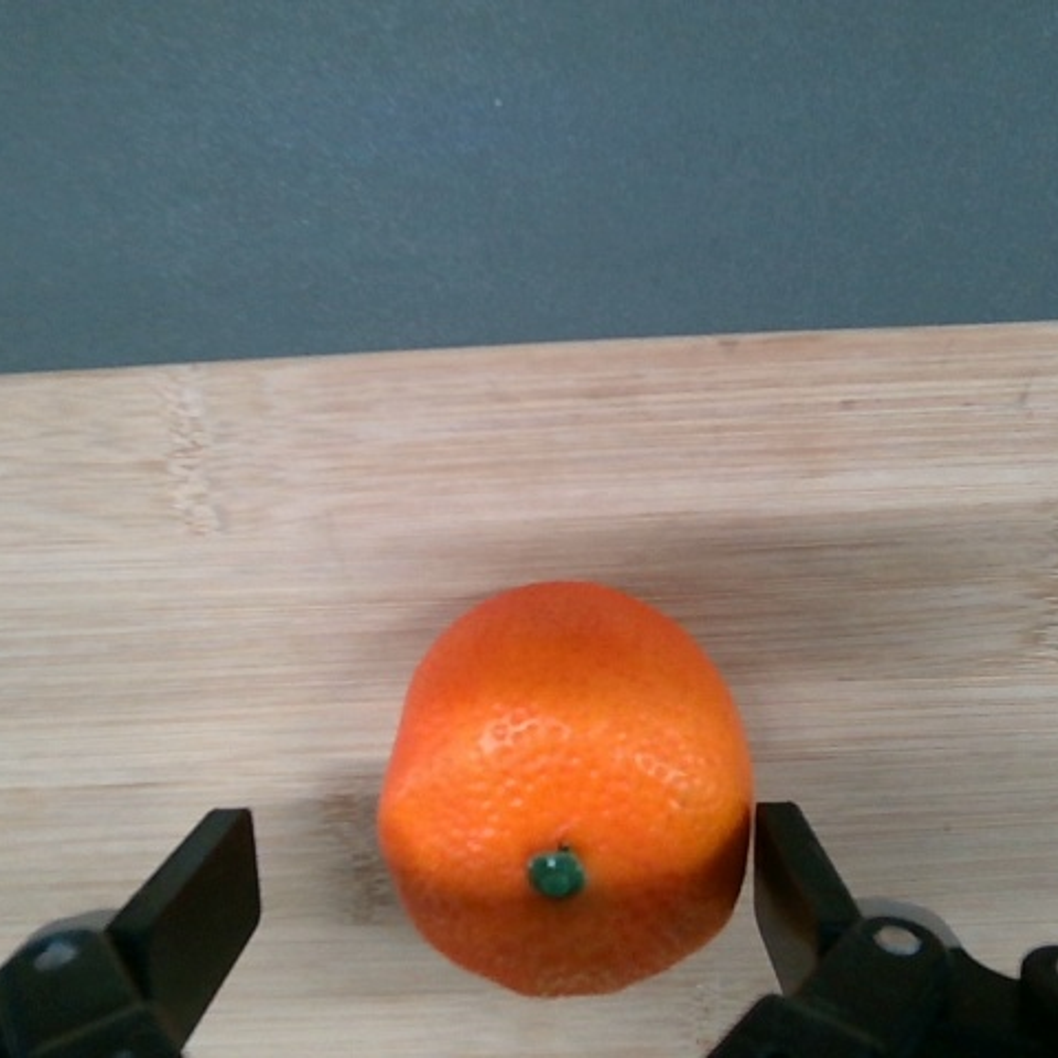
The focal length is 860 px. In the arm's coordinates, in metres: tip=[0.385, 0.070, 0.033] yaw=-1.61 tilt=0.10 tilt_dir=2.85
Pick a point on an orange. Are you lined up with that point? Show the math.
Orange: pixel (565, 783)
Where the gripper would land: (508, 861)
Gap right in the image ≈ 0.012 m
Gap up in the image ≈ 0.031 m
Image right, in the arm's axes = (cos(yaw), sin(yaw)) = (cos(-1.61), sin(-1.61)) = (-0.039, -0.999)
Image up, in the arm's axes = (-sin(yaw), cos(yaw)) = (0.999, -0.039)
Move = gap right × image right + gap up × image up = 0.012 × (-0.039, -0.999) + 0.031 × (0.999, -0.039) = (0.031, -0.013) m
Goal = tip + move = (0.385, 0.070) + (0.031, -0.013) = (0.416, 0.057) m
Length of the move = √(0.031² + (-0.013)²) = 0.034 m
Lined up (within 0.02 m)? 0.034 ≥ 0.02, so no
